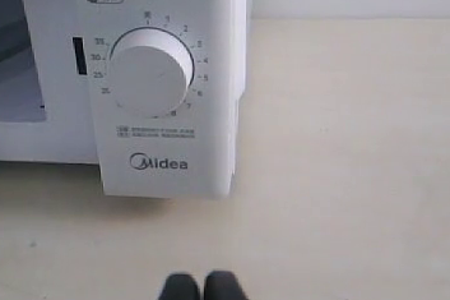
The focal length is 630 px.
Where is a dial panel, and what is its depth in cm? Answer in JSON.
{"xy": [151, 73], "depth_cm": 32.5}
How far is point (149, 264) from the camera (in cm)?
37.0
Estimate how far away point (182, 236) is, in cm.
38.9
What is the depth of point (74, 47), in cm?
36.8
